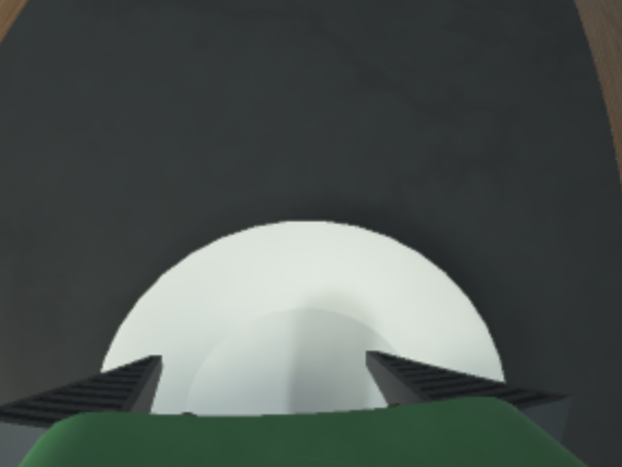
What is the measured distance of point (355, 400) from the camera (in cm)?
24.2

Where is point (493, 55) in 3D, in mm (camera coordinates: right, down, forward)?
(148, -133, 340)

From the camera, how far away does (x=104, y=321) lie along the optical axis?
9.96 inches

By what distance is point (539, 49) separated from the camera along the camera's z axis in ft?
1.14

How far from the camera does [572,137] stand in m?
0.32

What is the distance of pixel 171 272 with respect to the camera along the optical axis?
250mm

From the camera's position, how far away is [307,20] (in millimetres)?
345

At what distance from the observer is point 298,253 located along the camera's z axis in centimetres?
26.1

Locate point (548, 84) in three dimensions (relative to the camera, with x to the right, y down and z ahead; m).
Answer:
(0.191, -0.109, 0.333)

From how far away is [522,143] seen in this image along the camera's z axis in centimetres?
31.1

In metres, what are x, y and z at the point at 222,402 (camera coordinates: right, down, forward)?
(-0.044, 0.089, 0.238)

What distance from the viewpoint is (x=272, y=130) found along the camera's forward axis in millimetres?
305

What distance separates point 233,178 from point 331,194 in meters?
0.06
